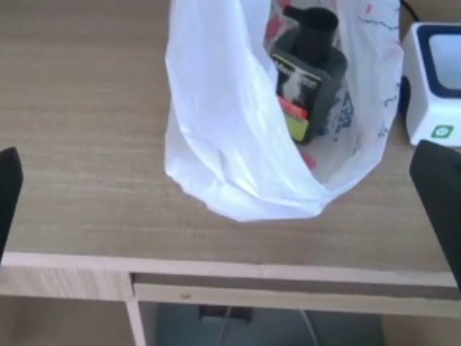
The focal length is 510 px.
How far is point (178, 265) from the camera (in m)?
0.423
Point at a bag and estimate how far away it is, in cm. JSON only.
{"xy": [231, 159], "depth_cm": 38.2}
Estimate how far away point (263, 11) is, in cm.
37.7
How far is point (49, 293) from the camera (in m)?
0.553
